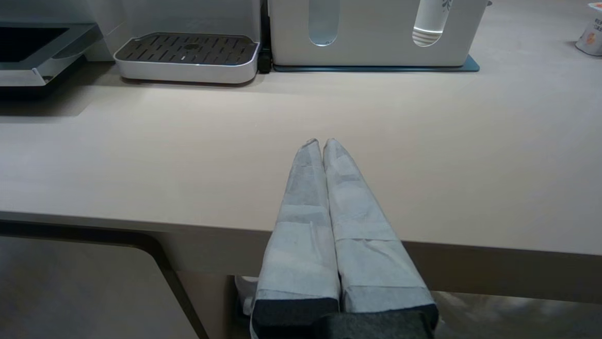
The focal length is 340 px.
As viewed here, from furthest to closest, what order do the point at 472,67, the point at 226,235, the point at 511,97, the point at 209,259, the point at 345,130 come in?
1. the point at 472,67
2. the point at 511,97
3. the point at 345,130
4. the point at 209,259
5. the point at 226,235

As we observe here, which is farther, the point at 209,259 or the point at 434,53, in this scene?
the point at 434,53

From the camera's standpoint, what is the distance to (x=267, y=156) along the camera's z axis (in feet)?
1.146

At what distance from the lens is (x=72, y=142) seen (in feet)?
1.184

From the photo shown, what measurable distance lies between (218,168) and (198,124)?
82 millimetres

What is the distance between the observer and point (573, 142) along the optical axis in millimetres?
375

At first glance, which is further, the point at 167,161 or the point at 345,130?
the point at 345,130

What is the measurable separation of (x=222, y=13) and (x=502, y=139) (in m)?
0.400

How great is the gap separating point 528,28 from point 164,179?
0.670m

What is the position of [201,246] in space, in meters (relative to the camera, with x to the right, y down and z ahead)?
(-0.093, 0.073, 0.311)

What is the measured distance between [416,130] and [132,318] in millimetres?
435

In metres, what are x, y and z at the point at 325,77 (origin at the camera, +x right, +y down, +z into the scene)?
(0.035, -0.130, 0.470)

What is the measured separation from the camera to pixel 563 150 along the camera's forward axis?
36.5cm

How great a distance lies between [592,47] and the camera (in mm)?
528

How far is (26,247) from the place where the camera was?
326 millimetres

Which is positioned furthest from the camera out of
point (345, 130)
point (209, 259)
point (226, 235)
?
point (345, 130)

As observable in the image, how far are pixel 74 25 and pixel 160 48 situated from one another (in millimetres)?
113

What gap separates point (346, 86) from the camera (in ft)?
1.478

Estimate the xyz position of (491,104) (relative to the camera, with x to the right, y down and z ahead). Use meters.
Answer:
(0.242, -0.083, 0.427)

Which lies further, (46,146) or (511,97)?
(511,97)

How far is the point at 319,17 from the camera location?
0.438 metres

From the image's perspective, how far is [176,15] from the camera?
481mm

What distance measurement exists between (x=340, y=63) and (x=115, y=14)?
0.322 meters
